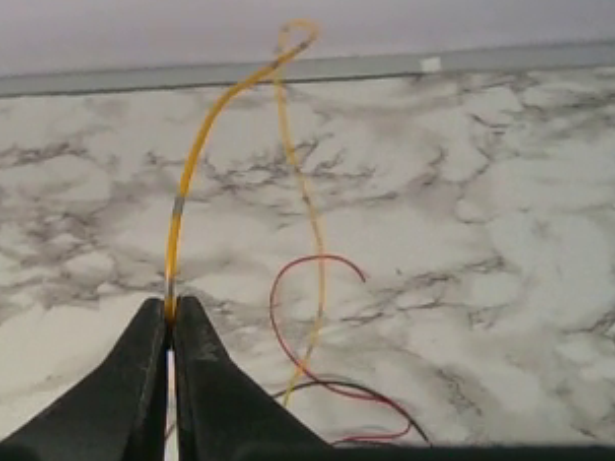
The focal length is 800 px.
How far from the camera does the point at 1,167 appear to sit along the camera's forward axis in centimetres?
70.7

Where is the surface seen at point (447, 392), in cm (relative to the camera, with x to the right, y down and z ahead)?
(9.3, 11.0, 56.3)

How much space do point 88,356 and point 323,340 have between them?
18.2 centimetres

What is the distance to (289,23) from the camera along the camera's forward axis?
0.702m

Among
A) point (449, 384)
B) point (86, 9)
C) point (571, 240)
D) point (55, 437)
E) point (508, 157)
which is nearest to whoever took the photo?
point (55, 437)

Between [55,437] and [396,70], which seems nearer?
[55,437]

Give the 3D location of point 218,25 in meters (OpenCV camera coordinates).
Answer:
(-0.080, -0.183, 0.706)

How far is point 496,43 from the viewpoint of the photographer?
71.7 cm

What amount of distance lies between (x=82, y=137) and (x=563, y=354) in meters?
0.437

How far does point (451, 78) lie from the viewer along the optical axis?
69.5 cm

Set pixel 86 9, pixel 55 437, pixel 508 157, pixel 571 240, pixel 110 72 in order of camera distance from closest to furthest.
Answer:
pixel 55 437 < pixel 571 240 < pixel 508 157 < pixel 86 9 < pixel 110 72

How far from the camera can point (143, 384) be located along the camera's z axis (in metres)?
0.098

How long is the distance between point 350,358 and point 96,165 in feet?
0.939

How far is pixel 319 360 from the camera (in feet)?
1.915

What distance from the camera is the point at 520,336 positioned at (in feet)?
1.895

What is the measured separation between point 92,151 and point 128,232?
0.098 meters

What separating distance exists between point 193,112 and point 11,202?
0.183 m

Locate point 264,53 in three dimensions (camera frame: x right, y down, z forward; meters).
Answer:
(-0.040, -0.163, 0.738)

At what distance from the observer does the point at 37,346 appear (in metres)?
0.614

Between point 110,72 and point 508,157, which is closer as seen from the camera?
point 508,157

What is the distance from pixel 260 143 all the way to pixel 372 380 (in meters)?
0.228

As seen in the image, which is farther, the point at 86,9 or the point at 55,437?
the point at 86,9

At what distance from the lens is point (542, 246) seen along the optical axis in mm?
609
